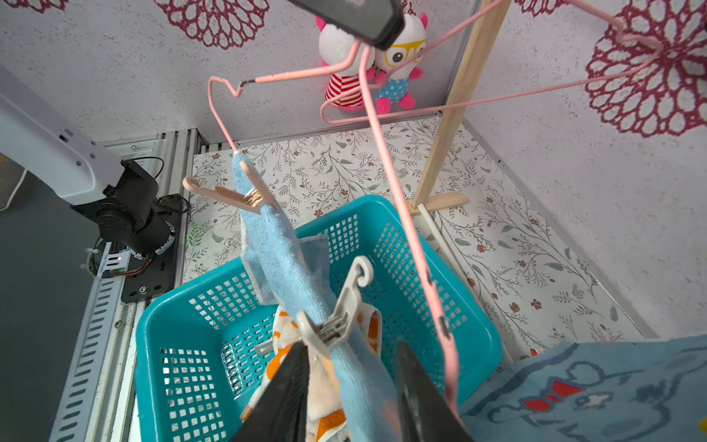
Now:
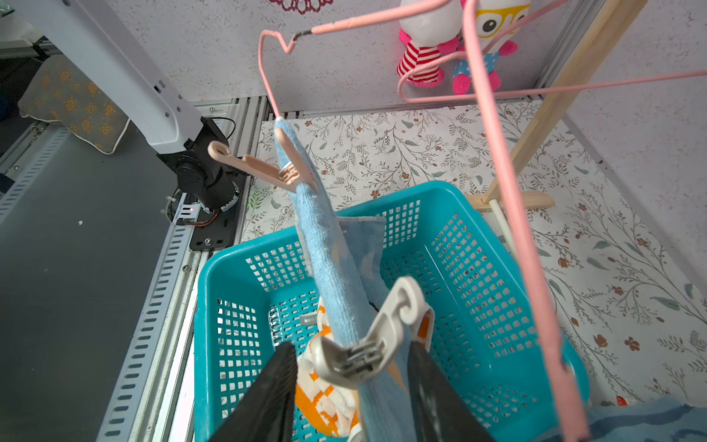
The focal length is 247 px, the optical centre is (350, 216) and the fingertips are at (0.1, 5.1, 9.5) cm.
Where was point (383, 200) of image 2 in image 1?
[326, 218]
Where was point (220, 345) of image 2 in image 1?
[169, 396]
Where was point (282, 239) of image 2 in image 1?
[228, 272]
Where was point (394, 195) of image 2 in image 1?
[335, 212]
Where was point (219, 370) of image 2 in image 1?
[170, 422]
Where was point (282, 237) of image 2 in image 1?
[228, 270]
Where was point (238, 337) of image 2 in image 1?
[188, 384]
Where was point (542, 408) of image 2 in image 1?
[472, 372]
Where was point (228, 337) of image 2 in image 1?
[178, 386]
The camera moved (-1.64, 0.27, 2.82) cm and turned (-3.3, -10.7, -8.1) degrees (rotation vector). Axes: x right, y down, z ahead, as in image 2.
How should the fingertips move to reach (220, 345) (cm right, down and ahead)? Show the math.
In image 1: (169, 396)
Lens distortion: small
With the camera's turn undone = (169, 396) rotated by (3.3, 10.7, 8.1) degrees = (218, 337)
Parallax in y = 337 - 345 = -8 px, too small to triangulate
Depth ≈ 26.9 cm
Right of the camera ≈ -14.2 cm
Down from the camera ≈ 13.1 cm
From the fingertips = (right, down, depth) - fingertips = (-14.2, 13.1, 26.9) - (0.1, 5.1, 9.5) = (-14.3, 8.0, 17.4) cm
If I closed now, would that point be between the fingertips? no
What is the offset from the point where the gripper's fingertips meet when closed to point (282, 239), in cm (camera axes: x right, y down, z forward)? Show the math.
In image 1: (228, 272)
Lens distortion: small
With the camera's turn undone = (228, 272) rotated by (3.3, 10.7, 8.1) degrees = (277, 241)
Parallax in x = 277 - 282 = -5 px, too small to triangulate
Depth ≈ 31.6 cm
Right of the camera = (x - centre x) * depth / focal length = (282 - 350) * 31.6 / 247 = -8.7 cm
Down from the camera = (y - centre y) * depth / focal length = (239 - 216) * 31.6 / 247 = 2.9 cm
From the fingertips = (right, down, depth) - fingertips = (-8.7, 2.9, 31.6) - (0.1, 5.1, 9.5) = (-8.8, -2.2, 22.1) cm
If I closed now, would that point be between the fingertips? no
